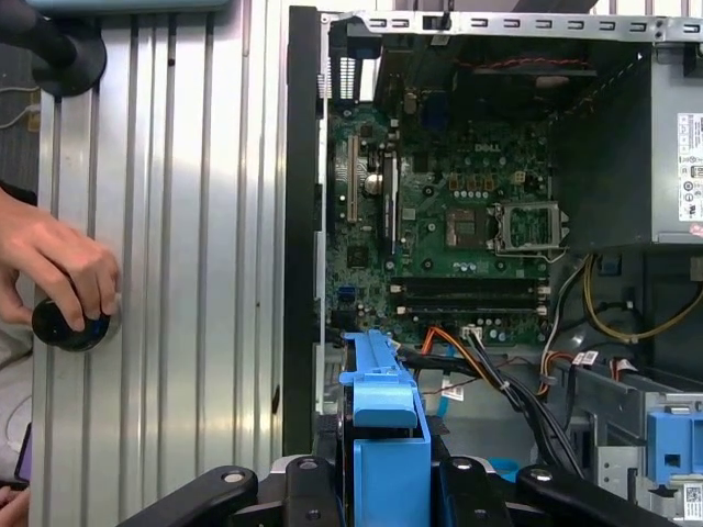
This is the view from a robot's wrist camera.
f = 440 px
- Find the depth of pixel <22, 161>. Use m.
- 1.299 m.
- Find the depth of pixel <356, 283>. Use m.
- 0.442 m.
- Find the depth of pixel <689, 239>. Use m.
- 0.306 m.
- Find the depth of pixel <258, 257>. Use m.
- 0.464 m.
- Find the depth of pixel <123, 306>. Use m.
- 0.459 m.
